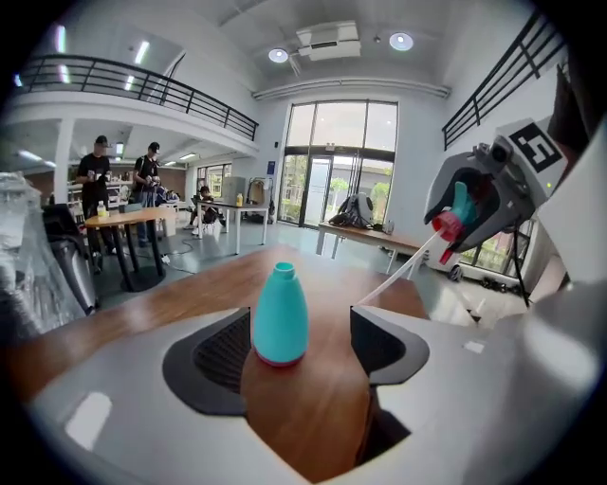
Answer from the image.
1. Please report the distance between the lens and the teal spray bottle seen at column 280, row 317.
0.5 ft
2. Tell me the distance from the camera to the point at column 347, row 188.
13.3 ft
3. Relative to the camera, is the point at column 294, row 204 farther off than the point at column 185, row 132?
Yep
4. What is the distance between the point at column 294, row 204 and the teal spray bottle seen at column 280, row 317, measured point to point?
15.9 ft
5. Is the point at column 233, row 111 less than 5.7 ft out from the lens?
Nope
6. Compute the depth of the point at column 273, row 161 in camera coordinates.
14.7 ft
7. Depth to the point at column 204, row 151, please.
13.4 ft
8. please estimate depth for the point at column 321, row 116
12.6 ft
